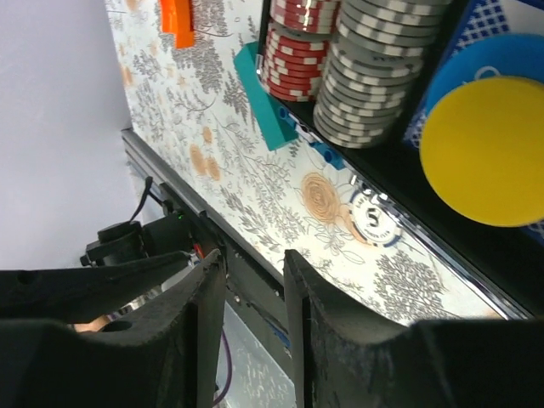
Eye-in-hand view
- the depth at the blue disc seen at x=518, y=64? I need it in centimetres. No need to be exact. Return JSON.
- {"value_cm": 11}
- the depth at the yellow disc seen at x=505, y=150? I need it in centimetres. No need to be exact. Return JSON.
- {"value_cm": 12}
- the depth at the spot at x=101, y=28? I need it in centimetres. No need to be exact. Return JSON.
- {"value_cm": 61}
